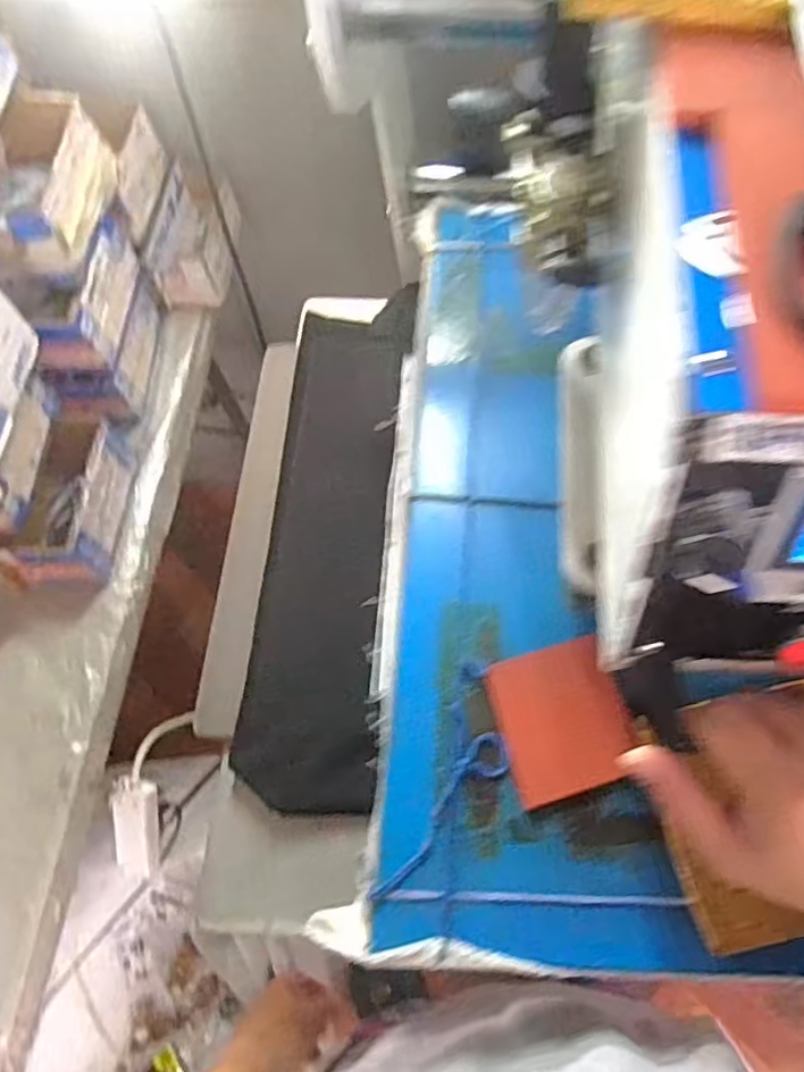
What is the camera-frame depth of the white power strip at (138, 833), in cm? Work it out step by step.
Edges: (131, 778), (138, 878)
Real size parallel to the image plane ≈ 10.8 cm
Size in the image = √((138 - 131)² + (878 - 778)²) = 100 px
Focal length ≈ 690 px
Distance from the camera = focal length × real size / size in the image = 690 × 10.8 / 100 = 74.5 cm
